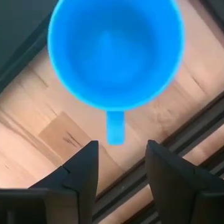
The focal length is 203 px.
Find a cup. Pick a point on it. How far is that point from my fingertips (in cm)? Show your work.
Where the fingertips would meet: pixel (122, 148), depth: about 10.9 cm
Cup: pixel (116, 52), depth: about 20.0 cm
Ahead = object depth - fingertip depth = 20.0 - 10.9 = 9.1 cm
Right of the fingertips: about 0.3 cm
Down from the fingertips: about -7.9 cm
Straight-line distance = sqrt(ahead^2 + right^2 + down^2) = sqrt(9.1^2 + 0.3^2 + (-7.9)^2) = 12.1 cm
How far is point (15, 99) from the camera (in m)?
0.226
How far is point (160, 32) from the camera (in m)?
0.153
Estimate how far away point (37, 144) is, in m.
0.240
